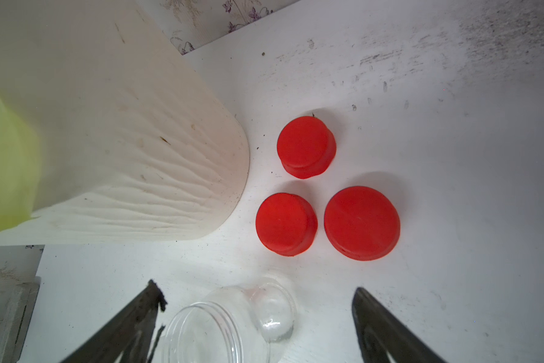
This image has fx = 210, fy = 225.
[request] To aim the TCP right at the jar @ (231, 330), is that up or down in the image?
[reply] Down, in its own frame.
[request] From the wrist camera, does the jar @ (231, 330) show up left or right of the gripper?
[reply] My answer: left.
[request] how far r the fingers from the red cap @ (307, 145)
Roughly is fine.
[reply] It's 0.19 m.
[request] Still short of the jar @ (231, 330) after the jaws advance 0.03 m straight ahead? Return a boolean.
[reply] false
